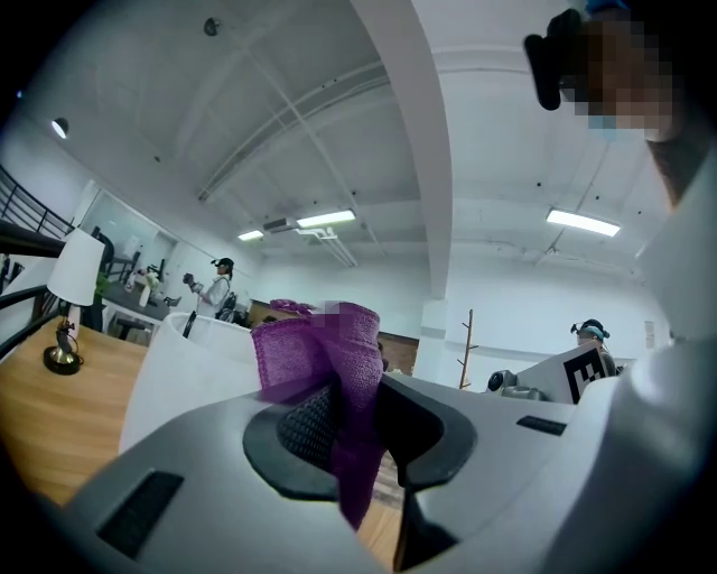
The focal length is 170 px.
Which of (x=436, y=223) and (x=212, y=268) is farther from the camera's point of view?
(x=212, y=268)

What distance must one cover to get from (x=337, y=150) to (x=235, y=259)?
4.841 meters

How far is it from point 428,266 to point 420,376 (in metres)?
2.116

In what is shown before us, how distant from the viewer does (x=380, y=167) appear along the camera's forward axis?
7.033 ft

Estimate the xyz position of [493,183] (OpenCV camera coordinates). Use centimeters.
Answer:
(186.7, -143.6, 171.0)

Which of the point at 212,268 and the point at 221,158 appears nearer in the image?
the point at 221,158

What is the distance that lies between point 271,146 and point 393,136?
1.804 metres

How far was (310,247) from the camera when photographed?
4458 mm

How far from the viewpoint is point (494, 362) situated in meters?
2.214

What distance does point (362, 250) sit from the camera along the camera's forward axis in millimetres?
3944

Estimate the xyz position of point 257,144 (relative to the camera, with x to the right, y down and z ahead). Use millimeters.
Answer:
(-1662, -2428, 2081)

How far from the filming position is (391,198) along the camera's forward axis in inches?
99.68

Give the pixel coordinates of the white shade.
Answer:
(186, 377)

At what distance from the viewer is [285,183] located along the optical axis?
2.852 m

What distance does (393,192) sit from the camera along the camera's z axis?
2.481 meters

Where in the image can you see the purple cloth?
[325, 369]

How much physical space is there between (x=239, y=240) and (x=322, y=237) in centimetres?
383.6

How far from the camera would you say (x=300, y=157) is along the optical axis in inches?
88.93

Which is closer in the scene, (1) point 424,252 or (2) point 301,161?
(2) point 301,161
